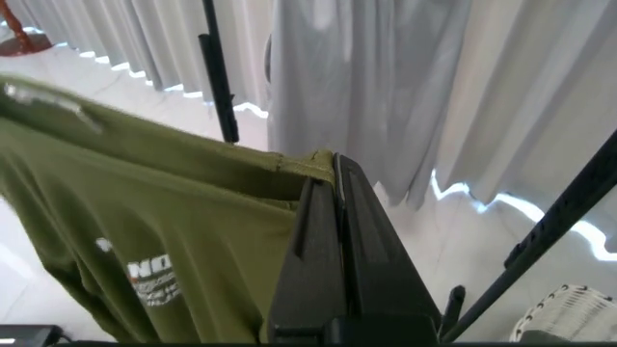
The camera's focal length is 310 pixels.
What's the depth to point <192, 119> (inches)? 68.0 in
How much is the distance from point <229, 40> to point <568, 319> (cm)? 156.2 cm
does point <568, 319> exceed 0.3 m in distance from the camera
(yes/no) yes
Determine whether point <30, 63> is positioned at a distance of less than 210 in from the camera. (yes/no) yes
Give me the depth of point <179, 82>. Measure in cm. 194.9 cm
